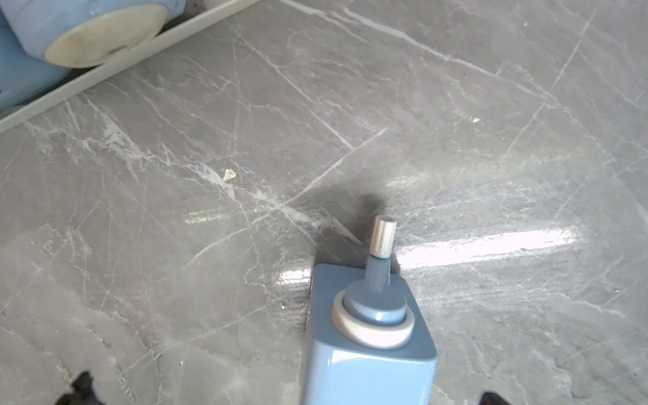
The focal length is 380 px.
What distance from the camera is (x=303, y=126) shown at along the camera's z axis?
0.206 m

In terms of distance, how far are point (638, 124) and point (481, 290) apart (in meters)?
0.111

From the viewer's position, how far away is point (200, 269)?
228 millimetres

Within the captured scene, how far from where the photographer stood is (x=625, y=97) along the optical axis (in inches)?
8.01

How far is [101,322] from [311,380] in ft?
0.530

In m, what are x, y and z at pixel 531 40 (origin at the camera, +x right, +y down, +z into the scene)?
(0.101, -0.075, 0.196)

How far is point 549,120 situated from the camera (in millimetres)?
206

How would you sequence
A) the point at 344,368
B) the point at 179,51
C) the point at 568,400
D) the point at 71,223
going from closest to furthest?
the point at 344,368 → the point at 179,51 → the point at 71,223 → the point at 568,400

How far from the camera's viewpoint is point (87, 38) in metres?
0.122

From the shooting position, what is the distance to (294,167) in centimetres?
21.2

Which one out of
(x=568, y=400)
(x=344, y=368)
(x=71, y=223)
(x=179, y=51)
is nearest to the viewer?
(x=344, y=368)

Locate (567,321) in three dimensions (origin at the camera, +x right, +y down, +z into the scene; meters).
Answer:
(0.141, 0.065, 0.237)

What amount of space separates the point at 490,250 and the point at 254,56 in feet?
0.544

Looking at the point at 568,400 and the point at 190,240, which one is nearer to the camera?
the point at 190,240

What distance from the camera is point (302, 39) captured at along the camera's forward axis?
7.65 inches

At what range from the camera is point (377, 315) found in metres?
0.158

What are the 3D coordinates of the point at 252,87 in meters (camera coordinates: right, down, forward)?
(-0.040, -0.058, 0.200)

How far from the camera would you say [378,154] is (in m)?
0.210

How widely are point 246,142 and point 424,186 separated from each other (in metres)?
0.101

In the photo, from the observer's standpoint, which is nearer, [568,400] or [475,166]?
[475,166]

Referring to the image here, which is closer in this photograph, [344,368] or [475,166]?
[344,368]

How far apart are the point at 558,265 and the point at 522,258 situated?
0.067 feet
